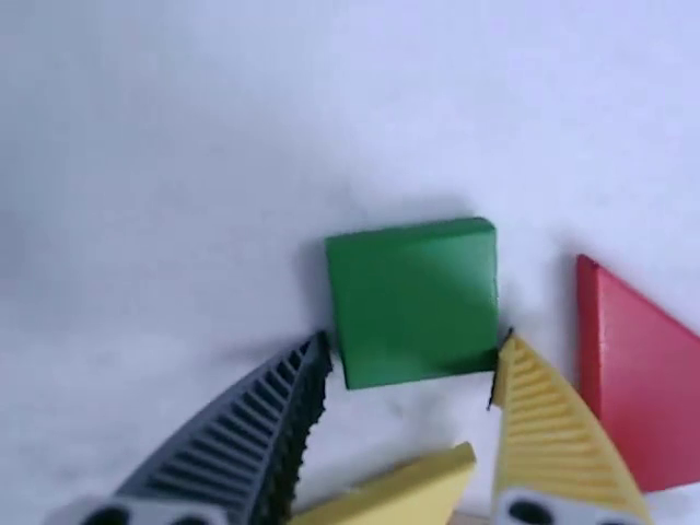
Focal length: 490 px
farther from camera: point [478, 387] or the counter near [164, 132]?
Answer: point [478, 387]
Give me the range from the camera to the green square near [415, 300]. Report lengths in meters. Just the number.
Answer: 0.106
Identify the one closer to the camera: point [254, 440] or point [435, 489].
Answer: point [254, 440]
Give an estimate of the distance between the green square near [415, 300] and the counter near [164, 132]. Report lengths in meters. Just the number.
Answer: 0.062
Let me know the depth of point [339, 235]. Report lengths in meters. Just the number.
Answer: 0.107
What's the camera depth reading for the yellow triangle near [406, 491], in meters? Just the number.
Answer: 0.121
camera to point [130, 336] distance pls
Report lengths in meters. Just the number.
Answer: 0.114
